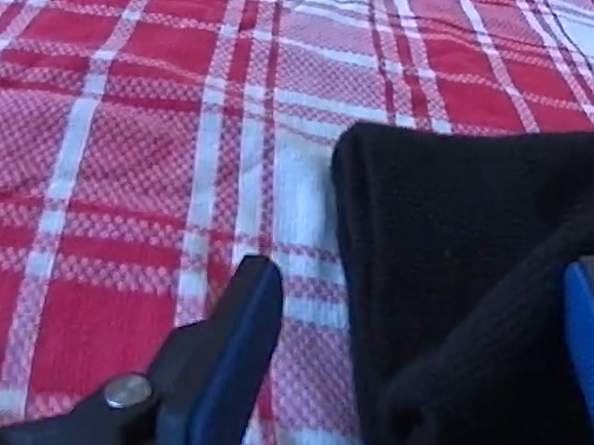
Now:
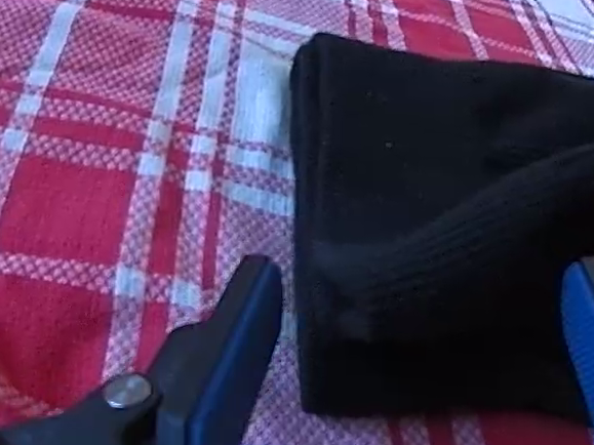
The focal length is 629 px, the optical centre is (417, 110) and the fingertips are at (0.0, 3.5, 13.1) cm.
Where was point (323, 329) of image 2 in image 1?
out of view
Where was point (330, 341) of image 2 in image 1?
out of view
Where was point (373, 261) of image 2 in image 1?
[428, 359]
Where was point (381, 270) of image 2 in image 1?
[436, 364]
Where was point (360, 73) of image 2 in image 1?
[410, 169]
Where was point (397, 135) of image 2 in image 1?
[452, 228]
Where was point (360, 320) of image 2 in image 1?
[425, 431]
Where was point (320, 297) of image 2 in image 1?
[384, 417]
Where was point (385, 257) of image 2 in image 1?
[439, 351]
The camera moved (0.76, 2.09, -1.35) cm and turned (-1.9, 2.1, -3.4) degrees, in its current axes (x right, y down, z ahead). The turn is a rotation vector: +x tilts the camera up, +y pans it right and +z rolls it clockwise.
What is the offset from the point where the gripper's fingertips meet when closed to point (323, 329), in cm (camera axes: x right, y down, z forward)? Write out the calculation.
Match in image 1: out of view, so can't triangulate
Depth by eye ≈ 13.8 cm
Right of the camera ≈ -2.2 cm
Down from the camera ≈ 5.1 cm
Offset = (right, down, depth) - fingertips = (-2.2, 5.1, 13.8) - (0.0, 3.5, 13.1) = (-2.2, 1.6, 0.7) cm
Between the fingers? maybe
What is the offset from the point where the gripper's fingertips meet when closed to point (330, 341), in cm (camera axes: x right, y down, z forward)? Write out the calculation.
Match in image 1: out of view, so can't triangulate
Depth by eye ≈ 13.7 cm
Right of the camera ≈ -2.0 cm
Down from the camera ≈ 5.3 cm
Offset = (right, down, depth) - fingertips = (-2.0, 5.3, 13.7) - (0.0, 3.5, 13.1) = (-2.0, 1.8, 0.6) cm
Between the fingers? no
